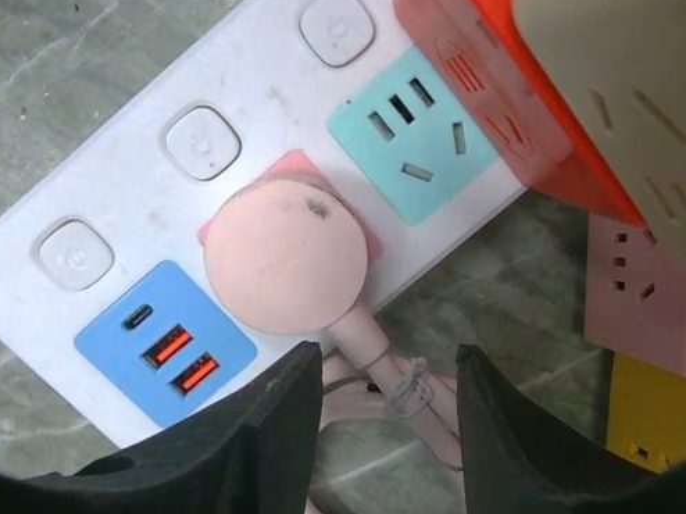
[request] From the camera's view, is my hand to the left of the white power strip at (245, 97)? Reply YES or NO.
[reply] NO
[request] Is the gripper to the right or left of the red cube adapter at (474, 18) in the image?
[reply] left
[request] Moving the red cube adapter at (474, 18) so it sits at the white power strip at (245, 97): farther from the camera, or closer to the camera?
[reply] farther
